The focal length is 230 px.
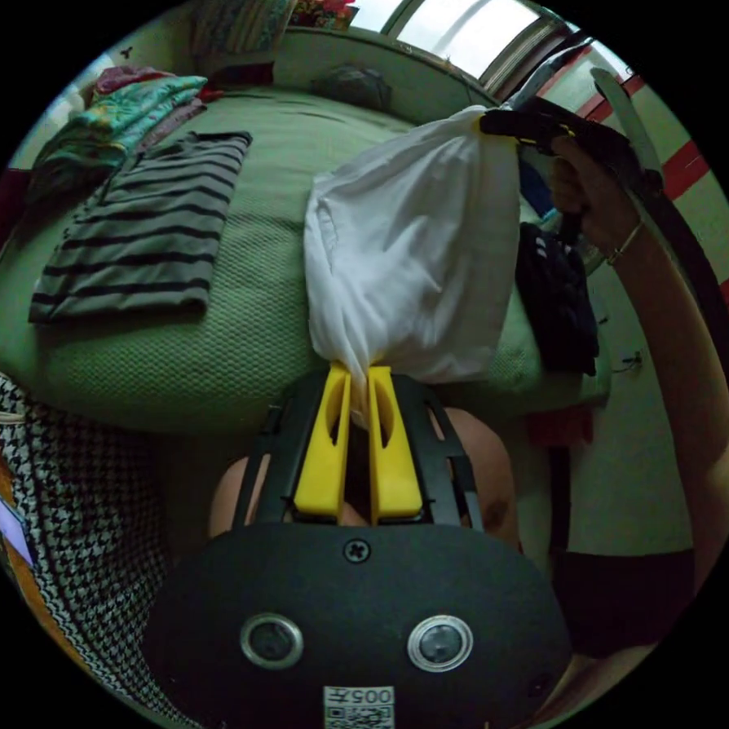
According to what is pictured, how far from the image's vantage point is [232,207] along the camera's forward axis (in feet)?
0.865

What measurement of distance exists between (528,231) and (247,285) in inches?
24.83

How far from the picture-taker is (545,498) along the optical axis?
1.082 m

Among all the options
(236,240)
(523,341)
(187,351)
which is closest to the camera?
(187,351)

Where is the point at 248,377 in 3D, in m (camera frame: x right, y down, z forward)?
(-0.131, 0.013, 0.239)

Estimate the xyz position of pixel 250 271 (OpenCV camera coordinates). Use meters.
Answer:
(-0.143, -0.119, 0.259)

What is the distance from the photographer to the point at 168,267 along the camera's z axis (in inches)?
7.81

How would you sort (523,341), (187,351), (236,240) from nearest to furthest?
1. (187,351)
2. (236,240)
3. (523,341)

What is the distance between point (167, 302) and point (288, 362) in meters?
0.163

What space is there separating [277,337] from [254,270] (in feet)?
0.315

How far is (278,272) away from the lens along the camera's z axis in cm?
27.2

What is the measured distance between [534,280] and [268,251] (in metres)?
0.549

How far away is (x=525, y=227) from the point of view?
0.444 meters

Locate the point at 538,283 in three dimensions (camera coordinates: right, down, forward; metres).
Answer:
(0.399, -0.192, 0.422)

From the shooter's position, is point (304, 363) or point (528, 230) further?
point (528, 230)

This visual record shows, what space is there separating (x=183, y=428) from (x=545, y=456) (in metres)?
1.786

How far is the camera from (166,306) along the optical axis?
0.649 feet

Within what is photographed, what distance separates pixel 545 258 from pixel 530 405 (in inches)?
13.61

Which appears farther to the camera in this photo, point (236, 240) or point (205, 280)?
point (236, 240)

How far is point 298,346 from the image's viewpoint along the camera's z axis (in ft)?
0.872

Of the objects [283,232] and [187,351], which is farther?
[283,232]

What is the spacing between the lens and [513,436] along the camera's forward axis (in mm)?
1103

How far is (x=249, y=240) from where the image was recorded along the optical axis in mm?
264
